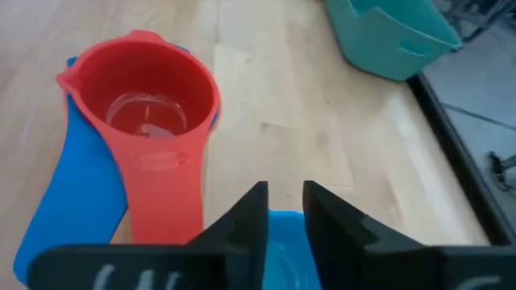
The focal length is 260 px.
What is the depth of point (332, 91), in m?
0.311
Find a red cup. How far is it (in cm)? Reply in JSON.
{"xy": [149, 89], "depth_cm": 17.3}
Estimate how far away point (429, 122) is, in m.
0.357
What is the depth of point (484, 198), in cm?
28.9
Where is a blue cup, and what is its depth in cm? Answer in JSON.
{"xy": [69, 200], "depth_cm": 10.6}
